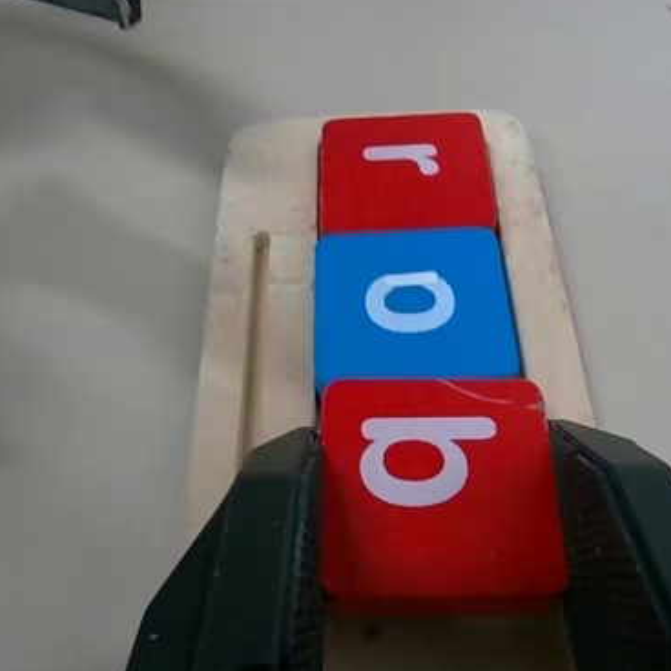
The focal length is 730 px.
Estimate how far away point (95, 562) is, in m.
0.104
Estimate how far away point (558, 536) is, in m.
0.086
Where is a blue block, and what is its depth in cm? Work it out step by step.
Pixel: (412, 303)
Edges: (315, 314), (510, 298)
Apparent span = √((510 - 315)² + (314 - 298)²) = 196 px
Real span ≈ 3.1 cm
Distance = focal length · real span / apparent span = 730 · 3.1 / 196 = 11.5 cm
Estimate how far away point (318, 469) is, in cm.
8.8
